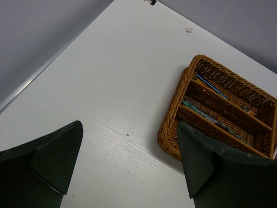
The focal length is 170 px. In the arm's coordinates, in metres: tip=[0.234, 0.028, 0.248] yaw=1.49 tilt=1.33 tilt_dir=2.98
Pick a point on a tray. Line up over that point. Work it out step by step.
Tray: pixel (169, 130)
Where the gripper would land: (101, 159)
Error right in the picture ~ 0.131 m
Error up in the picture ~ 0.057 m
Picture right, in the arm's axes = (cos(yaw), sin(yaw)) = (cos(1.49), sin(1.49)) = (0.081, 0.997)
Picture up, in the arm's axes = (-sin(yaw), cos(yaw)) = (-0.997, 0.081)
Move = error right * picture right + error up * picture up = 0.131 * (0.081, 0.997) + 0.057 * (-0.997, 0.081) = (-0.046, 0.135) m
New position = tip + move = (0.234, 0.028) + (-0.046, 0.135) = (0.188, 0.163) m
Length of the move = sqrt((-0.046)**2 + 0.135**2) = 0.143 m
Lined up before the move (within 0.02 m)? 0.143 >= 0.02, so no
